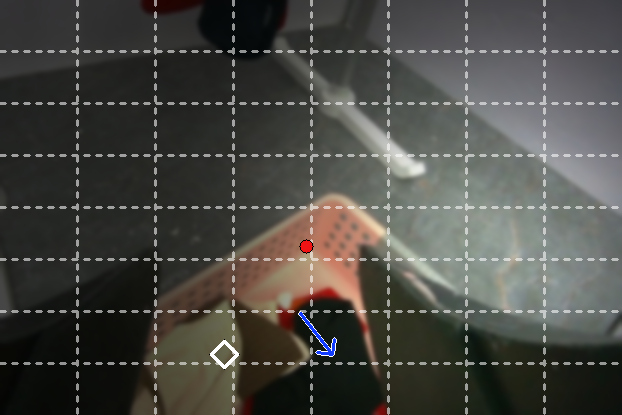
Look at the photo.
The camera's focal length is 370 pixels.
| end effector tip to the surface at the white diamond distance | 191 millimetres |
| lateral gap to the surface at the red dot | right 49 millimetres |
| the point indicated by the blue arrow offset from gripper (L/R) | right 62 millimetres |
